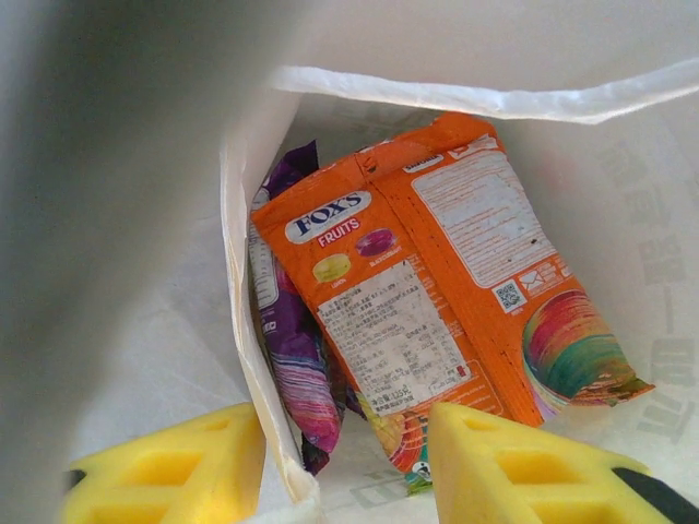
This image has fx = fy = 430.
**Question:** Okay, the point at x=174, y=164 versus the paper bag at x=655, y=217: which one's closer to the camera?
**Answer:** the paper bag at x=655, y=217

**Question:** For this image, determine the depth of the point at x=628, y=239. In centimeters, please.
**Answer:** 19.6 cm

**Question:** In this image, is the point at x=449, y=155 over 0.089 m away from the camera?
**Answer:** yes

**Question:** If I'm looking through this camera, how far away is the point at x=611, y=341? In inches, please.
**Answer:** 7.3 in

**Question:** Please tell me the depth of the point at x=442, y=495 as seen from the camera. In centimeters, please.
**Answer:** 8.2 cm

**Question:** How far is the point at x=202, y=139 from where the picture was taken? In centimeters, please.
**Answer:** 29.8 cm

